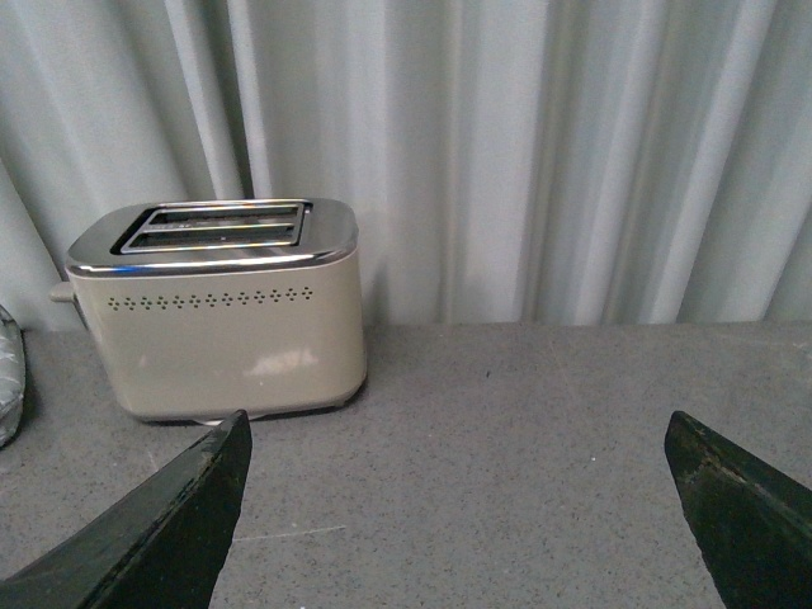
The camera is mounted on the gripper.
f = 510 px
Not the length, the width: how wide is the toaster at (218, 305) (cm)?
23.8
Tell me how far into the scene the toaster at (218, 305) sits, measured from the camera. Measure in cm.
42.9
